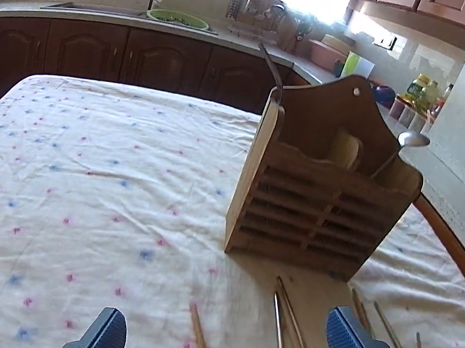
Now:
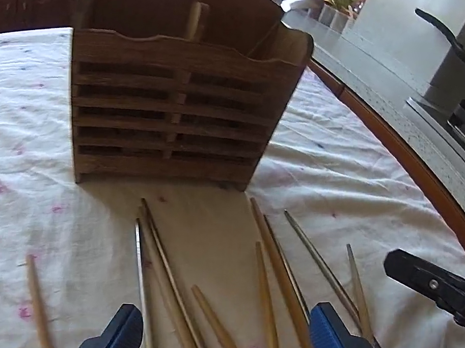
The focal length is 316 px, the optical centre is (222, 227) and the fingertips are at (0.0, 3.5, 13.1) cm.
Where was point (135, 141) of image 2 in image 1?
[283, 231]
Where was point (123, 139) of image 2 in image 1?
[275, 228]
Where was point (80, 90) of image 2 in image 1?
[259, 186]
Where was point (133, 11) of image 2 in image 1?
[298, 127]
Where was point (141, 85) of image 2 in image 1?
[304, 193]
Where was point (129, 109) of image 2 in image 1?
[289, 207]
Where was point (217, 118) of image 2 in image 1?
[346, 226]
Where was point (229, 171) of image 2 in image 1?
[341, 265]
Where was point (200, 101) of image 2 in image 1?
[340, 212]
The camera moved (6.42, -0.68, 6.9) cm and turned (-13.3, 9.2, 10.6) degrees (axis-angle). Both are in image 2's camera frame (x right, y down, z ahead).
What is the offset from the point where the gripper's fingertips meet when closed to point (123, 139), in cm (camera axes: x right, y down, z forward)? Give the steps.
Match in image 1: (275, 228)
Lens distortion: too large to triangulate
Estimated depth ≈ 19.9 cm
Right of the camera ≈ -6.7 cm
Down from the camera ≈ -5.9 cm
From the fingertips = (right, down, depth) − fingertips = (-6.7, -5.9, 19.9) − (0.0, 3.5, 13.1) = (-6.7, -9.4, 6.8) cm
Between the fingers? no
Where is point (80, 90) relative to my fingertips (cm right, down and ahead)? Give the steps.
Match in image 1: (259, 186)
Lens distortion: too large to triangulate
Estimated depth ≈ 16.3 cm
Right of the camera ≈ -8.6 cm
Down from the camera ≈ -8.2 cm
From the fingertips = (right, down, depth) − fingertips = (-8.6, -8.2, 16.3) − (0.0, 3.5, 13.1) = (-8.6, -11.7, 3.2) cm
Between the fingers? no
